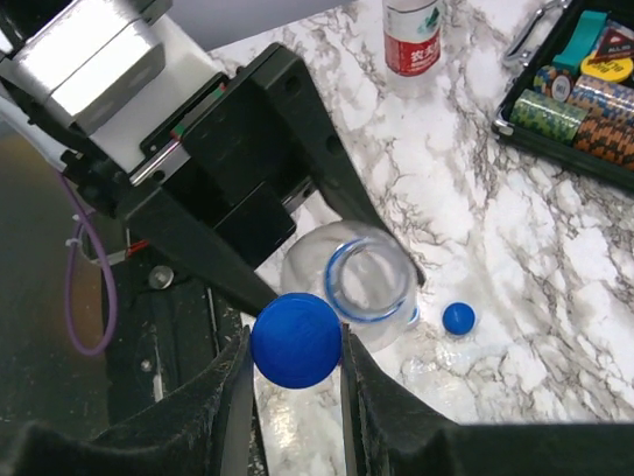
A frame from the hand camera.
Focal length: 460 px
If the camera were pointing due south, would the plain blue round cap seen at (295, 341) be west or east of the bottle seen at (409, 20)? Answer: east
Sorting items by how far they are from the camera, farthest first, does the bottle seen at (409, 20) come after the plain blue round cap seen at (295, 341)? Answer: no
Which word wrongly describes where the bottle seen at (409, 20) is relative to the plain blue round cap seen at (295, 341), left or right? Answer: left
